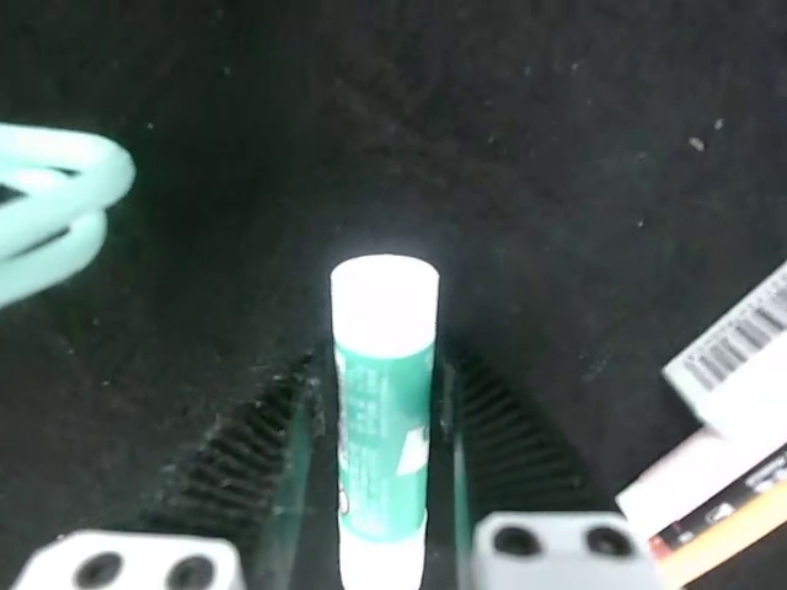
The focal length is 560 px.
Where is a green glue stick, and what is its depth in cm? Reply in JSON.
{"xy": [384, 295], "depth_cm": 10.5}
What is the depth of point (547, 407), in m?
0.130
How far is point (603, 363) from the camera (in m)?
0.125
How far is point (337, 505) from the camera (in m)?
0.142
